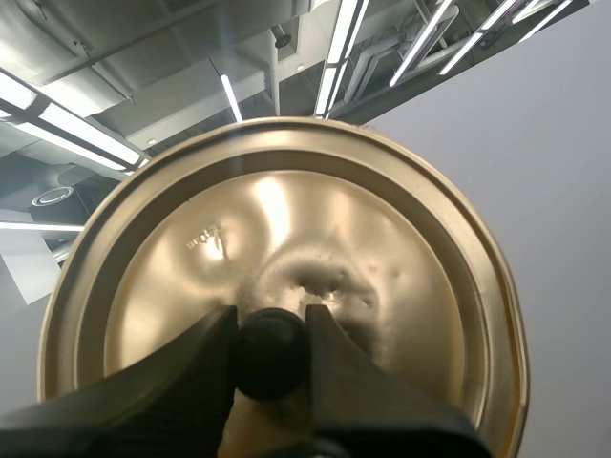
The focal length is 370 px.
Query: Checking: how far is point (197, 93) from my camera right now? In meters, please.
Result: 2.851
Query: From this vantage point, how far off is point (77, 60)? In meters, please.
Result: 2.023
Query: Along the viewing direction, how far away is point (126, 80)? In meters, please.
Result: 2.280
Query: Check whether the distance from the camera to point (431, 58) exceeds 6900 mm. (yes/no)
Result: No.
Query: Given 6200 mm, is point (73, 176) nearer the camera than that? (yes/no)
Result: Yes.
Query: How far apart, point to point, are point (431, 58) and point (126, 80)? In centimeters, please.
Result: 281.0
